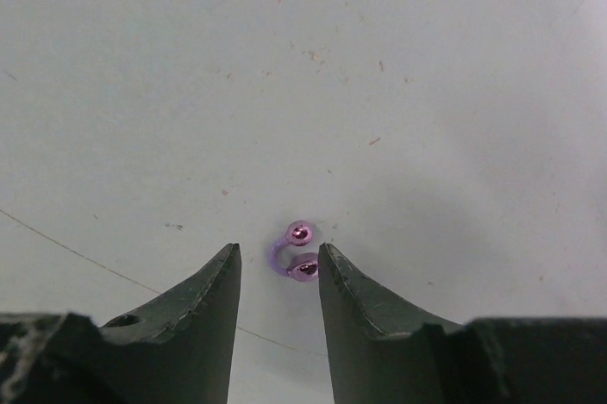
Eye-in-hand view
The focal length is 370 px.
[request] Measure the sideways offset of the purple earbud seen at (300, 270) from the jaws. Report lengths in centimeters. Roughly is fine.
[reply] Right 1 cm
